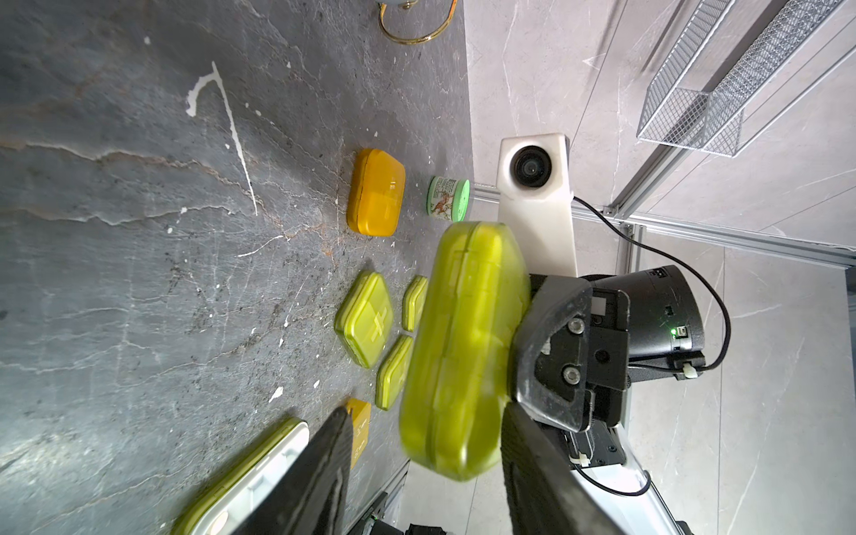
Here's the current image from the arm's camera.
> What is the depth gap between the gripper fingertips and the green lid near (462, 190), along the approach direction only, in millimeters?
375mm
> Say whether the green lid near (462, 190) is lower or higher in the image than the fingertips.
higher
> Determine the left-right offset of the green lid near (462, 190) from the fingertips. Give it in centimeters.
5.3cm to the right
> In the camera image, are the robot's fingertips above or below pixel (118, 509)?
above
